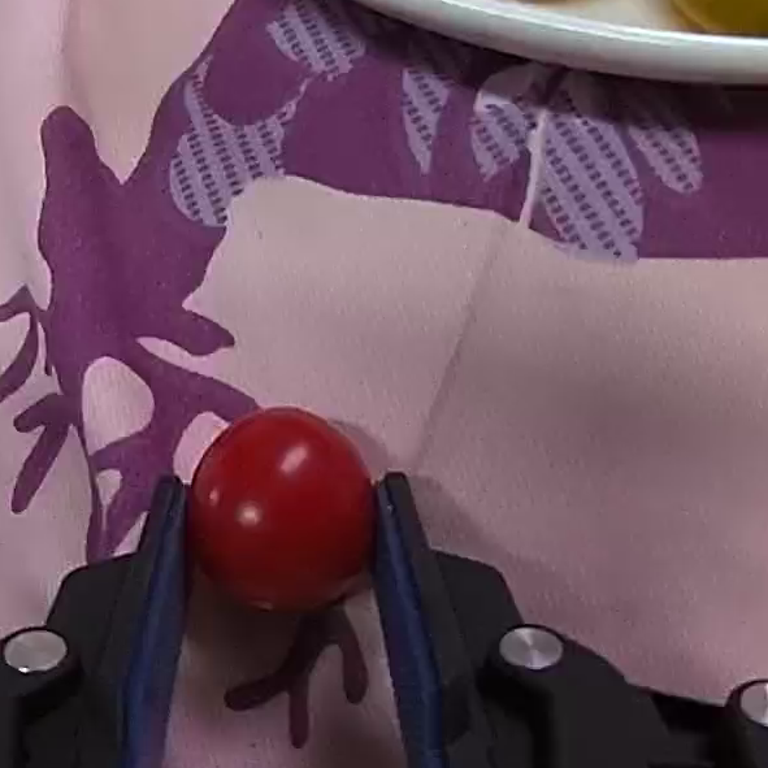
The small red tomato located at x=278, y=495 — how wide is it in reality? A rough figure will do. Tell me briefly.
My estimate is 3 cm.
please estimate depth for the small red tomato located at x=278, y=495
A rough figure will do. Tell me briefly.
Depth: 11 cm.
